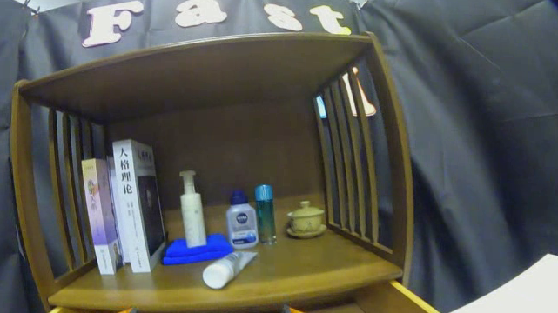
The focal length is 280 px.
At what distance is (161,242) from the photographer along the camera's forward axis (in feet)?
1.755

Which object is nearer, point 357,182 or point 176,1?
point 357,182

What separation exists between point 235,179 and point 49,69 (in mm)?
1074

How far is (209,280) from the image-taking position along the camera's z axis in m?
0.350

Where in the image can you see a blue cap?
(238, 196)

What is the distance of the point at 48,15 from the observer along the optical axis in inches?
40.50

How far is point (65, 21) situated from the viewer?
1066 millimetres

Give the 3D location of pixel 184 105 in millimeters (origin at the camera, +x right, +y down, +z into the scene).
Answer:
(-216, -144, 640)

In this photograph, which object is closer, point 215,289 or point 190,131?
point 215,289

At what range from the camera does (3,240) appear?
0.540m

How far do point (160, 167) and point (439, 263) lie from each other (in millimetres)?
1094

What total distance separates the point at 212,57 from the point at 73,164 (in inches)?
14.95

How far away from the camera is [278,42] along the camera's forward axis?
0.393m

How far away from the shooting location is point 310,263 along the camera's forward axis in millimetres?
435

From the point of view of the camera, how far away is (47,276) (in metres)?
0.287

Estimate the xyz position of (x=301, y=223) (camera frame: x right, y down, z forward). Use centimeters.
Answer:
(5.2, 16.1, 59.8)

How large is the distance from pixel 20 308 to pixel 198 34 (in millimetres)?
1556

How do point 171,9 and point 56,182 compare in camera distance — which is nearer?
point 56,182
